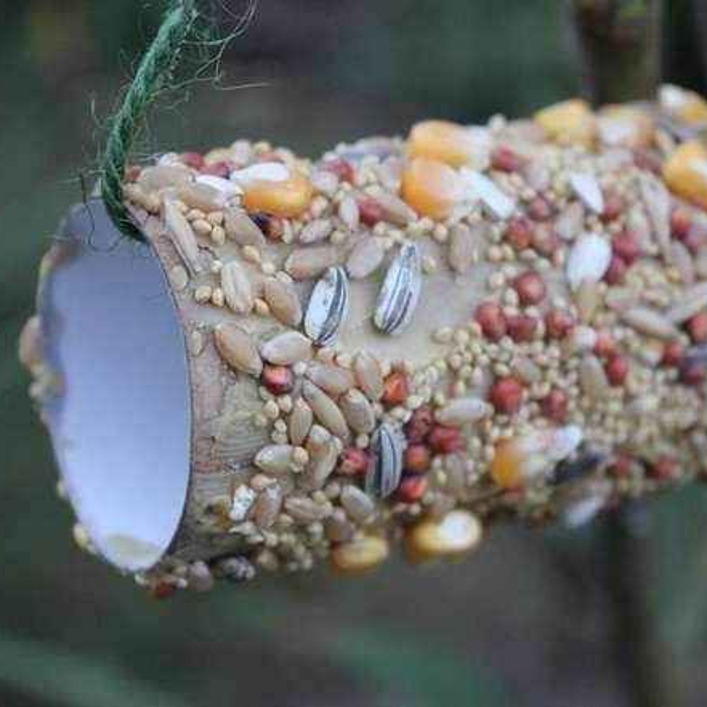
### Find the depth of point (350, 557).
About 22.1cm.

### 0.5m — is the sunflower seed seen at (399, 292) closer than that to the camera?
Yes.

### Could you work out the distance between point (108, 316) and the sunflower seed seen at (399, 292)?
About 4.0cm.

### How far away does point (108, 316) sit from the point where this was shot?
About 22.6cm.

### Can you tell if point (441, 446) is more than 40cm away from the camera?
No.

